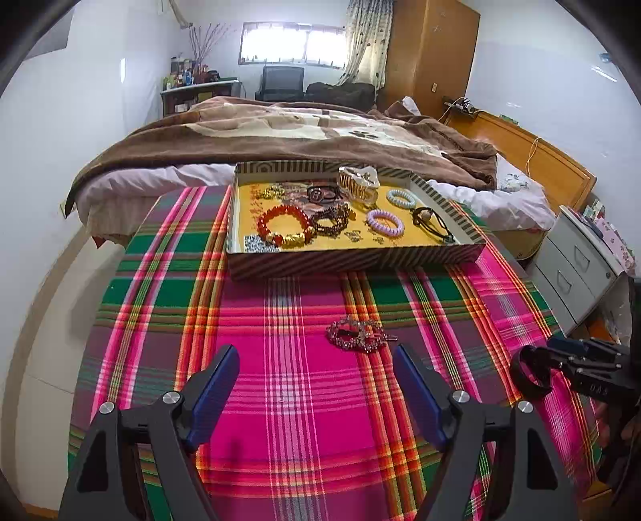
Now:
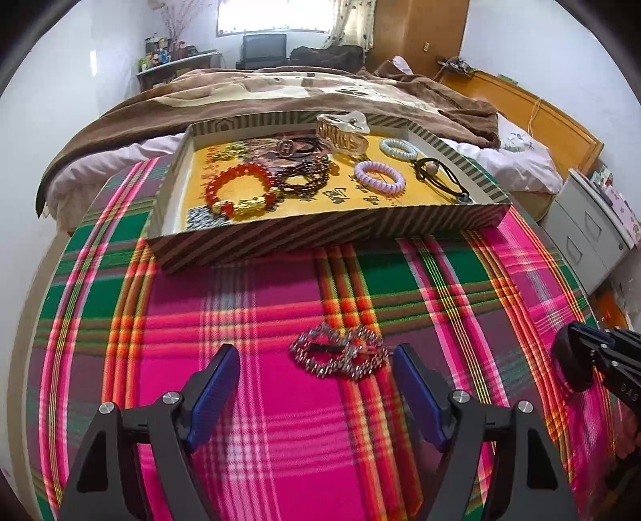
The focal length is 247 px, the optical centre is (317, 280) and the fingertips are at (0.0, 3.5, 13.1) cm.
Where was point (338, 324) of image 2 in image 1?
[355, 319]
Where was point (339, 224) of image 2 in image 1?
[356, 257]
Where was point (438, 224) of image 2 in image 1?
[426, 259]
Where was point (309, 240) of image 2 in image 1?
[336, 266]
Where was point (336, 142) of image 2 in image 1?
[353, 192]
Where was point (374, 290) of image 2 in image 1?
[378, 301]
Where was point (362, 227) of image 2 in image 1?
[372, 260]
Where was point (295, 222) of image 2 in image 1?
[326, 254]
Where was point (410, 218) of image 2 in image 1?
[405, 255]
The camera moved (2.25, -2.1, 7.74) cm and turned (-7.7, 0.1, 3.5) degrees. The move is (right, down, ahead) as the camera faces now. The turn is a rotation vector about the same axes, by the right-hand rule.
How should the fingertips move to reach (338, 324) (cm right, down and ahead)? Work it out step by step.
Same point in image 1: (355, 319)
Lens distortion: small
Corrected for the turn = (355, 319) rotated by (7.7, -0.1, -3.5) degrees = (355, 283)
Shift in y = 283 - 324 = -41 px
Pixels from centre = 283 - 280 = 3 px
Depth = (focal length · move down - pixels from centre · move ahead) / shift = (247 · (-2.1) - 3 · 7.74) / (-41) = (-518.7 - 23.22) / (-41) = -541.92 / (-41) = 13.2 cm
Right of the camera = (x - centre x) · depth / focal length = (338 - 317) · 13.2 / 247 = 1.1 cm
Down from the camera = (y - centre y) · depth / focal length = (324 - 280) · 13.2 / 247 = 2.4 cm
From the fingertips = (right, down, depth) - fingertips = (1.1, 2.4, 13.2) - (0.0, 3.5, 13.1) = (1.1, -1.1, 0.1) cm
Between the fingers? maybe
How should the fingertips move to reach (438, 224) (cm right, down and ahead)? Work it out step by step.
Same point in image 1: (426, 259)
Lens distortion: too large to triangulate
Depth ≈ 18.3 cm
Right of the camera ≈ 10.0 cm
Down from the camera ≈ -4.6 cm
From the fingertips = (right, down, depth) - fingertips = (10.0, -4.6, 18.3) - (0.0, 3.5, 13.1) = (10.0, -8.1, 5.2) cm
Between the fingers? no
